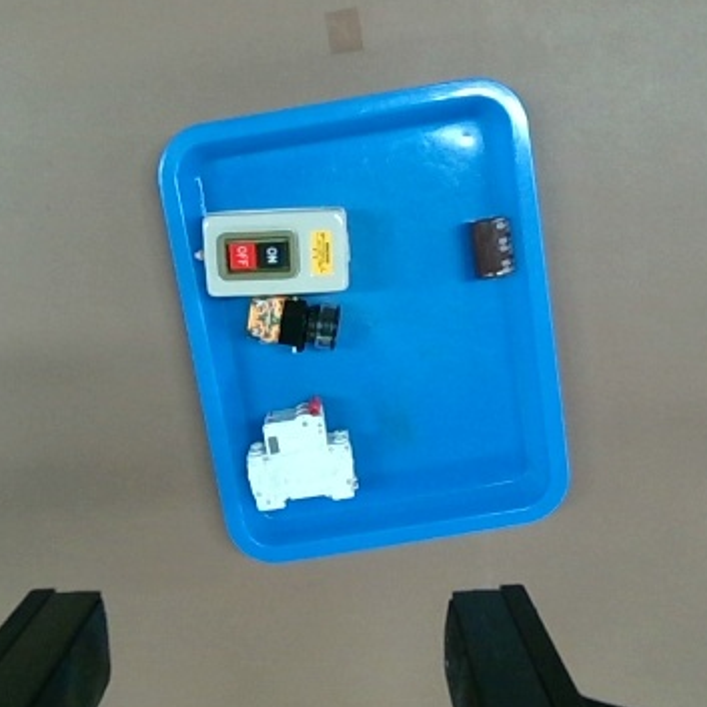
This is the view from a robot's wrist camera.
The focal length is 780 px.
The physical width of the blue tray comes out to 26.4 cm.
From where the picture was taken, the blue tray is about 60.7 cm away.
